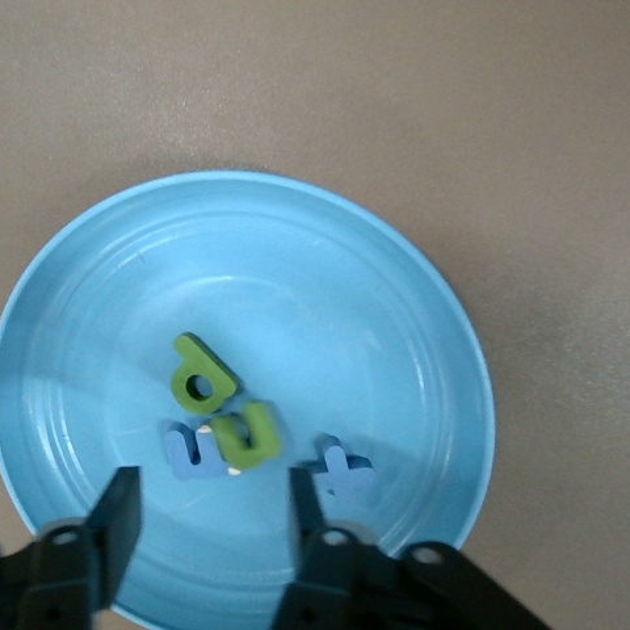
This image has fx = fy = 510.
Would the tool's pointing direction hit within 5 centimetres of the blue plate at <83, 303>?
no

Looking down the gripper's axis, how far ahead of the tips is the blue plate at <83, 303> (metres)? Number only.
0.052

